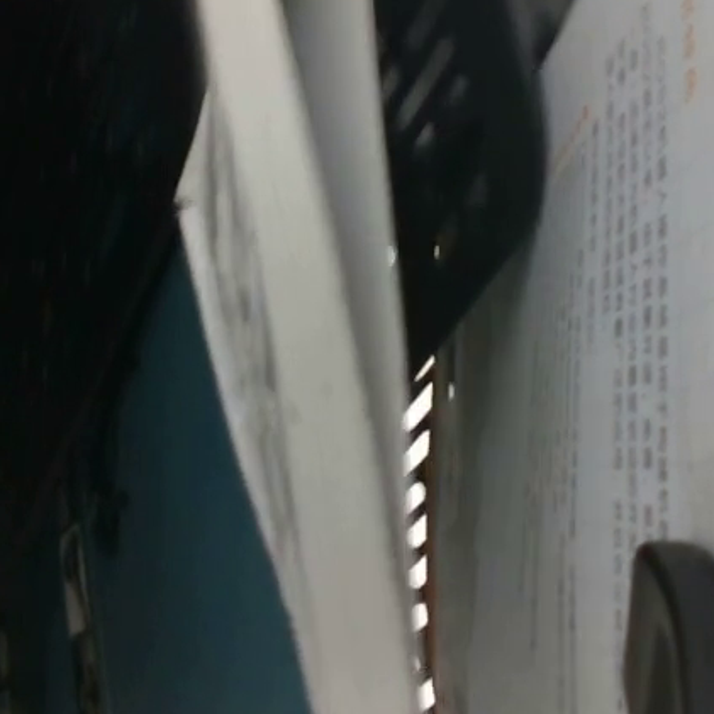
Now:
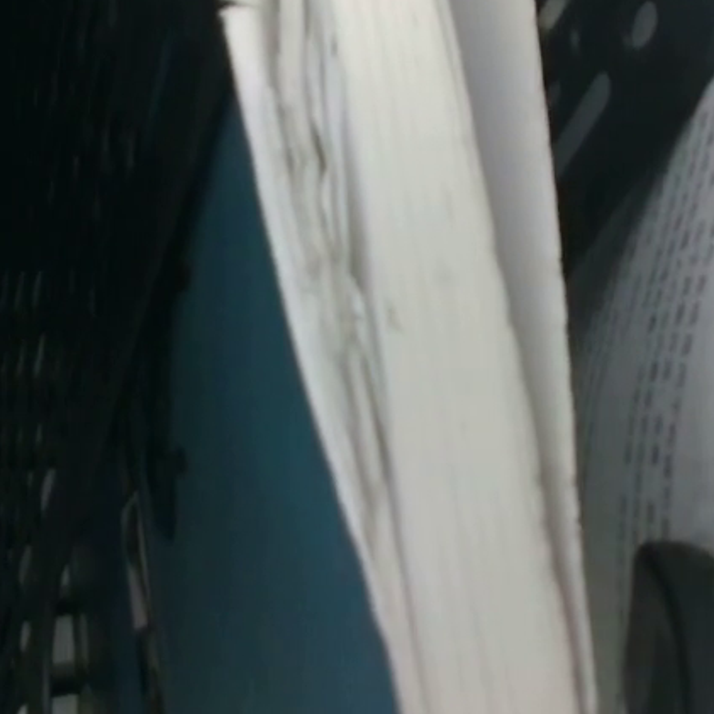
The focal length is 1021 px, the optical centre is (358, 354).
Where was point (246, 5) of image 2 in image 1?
[193, 204]
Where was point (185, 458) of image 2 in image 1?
[122, 498]
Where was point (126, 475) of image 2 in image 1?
[63, 509]
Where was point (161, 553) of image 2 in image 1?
[96, 572]
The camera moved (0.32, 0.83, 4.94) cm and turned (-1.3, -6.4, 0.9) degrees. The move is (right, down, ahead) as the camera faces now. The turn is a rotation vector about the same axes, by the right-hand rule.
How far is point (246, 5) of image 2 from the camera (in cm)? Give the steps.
Same point in image 1: (193, 204)
Lens distortion: small
Corrected for the turn = (193, 204) rotated by (1.3, 6.4, -0.9) degrees = (306, 184)
Shift in y = 184 - 5 = 179 px
Pixels from centre = 184 - 354 = -170 px
Depth = (focal length * move down - pixels from centre * move ahead) / shift = (1021 * 0.83 - (-170) * 4.94) / 179 = (847.43 - (-839.8)) / 179 = 1687.23 / 179 = 9.4 cm
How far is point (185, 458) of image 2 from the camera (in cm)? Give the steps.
Same point in image 1: (122, 498)
Lens distortion: small
Corrected for the turn = (122, 498) rotated by (1.3, 6.4, -0.9) degrees = (242, 475)
Shift in x = 242 - 185 = 57 px
Pixels from centre = 242 - 358 = -116 px
Depth = (focal length * move right - pixels from centre * move ahead) / shift = (1021 * 0.32 - (-116) * 4.94) / 57 = (326.72 - (-573.04)) / 57 = 899.76 / 57 = 15.8 cm
